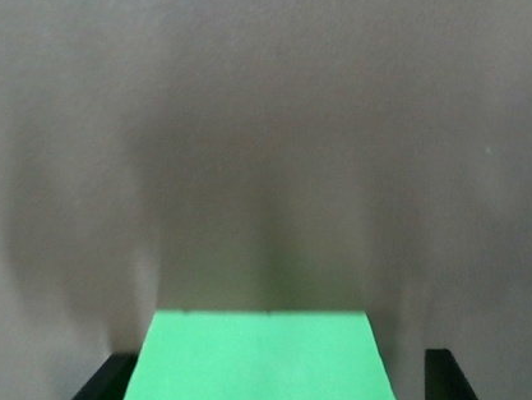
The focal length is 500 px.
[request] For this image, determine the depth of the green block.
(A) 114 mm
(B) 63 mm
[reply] A
